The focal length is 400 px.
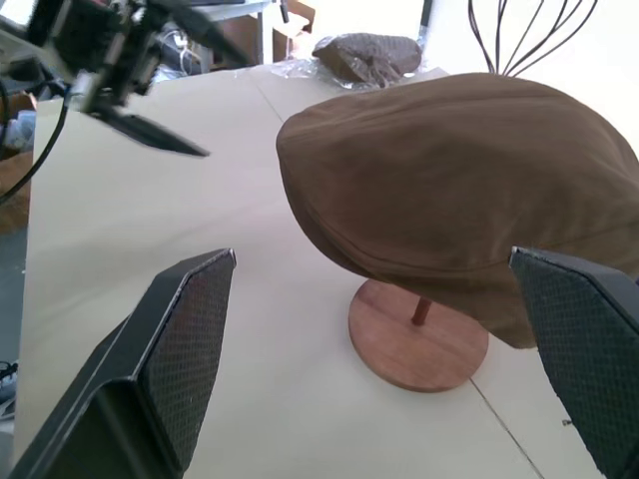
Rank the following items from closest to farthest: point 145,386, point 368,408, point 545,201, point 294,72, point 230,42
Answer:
point 145,386
point 545,201
point 230,42
point 368,408
point 294,72

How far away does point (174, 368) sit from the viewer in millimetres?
67

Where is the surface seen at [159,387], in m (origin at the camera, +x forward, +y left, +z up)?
(0.062, 0.025, -0.024)

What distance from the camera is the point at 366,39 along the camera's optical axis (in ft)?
2.372

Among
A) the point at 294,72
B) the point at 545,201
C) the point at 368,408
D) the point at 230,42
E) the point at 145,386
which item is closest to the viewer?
the point at 145,386

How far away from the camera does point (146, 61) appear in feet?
0.822

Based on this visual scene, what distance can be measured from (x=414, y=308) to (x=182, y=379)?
36.0 centimetres

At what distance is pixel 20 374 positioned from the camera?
0.359 metres

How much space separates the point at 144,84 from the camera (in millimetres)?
259

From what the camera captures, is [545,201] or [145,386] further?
[545,201]

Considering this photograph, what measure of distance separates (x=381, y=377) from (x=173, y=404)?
1.060 ft

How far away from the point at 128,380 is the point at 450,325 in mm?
378

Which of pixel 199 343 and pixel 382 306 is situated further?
pixel 382 306

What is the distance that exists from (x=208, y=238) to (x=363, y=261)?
303 millimetres

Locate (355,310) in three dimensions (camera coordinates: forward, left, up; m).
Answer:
(0.403, -0.042, -0.073)

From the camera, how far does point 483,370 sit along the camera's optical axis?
0.370 metres

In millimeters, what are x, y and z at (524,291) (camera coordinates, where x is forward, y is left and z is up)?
(99, -53, -13)

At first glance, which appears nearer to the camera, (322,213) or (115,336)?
(115,336)

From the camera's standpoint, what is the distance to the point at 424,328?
390 mm

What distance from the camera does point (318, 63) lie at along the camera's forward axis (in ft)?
2.617

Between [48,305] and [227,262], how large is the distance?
406 mm

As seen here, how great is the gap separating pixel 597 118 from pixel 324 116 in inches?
6.17

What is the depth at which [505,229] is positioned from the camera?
7.46 inches
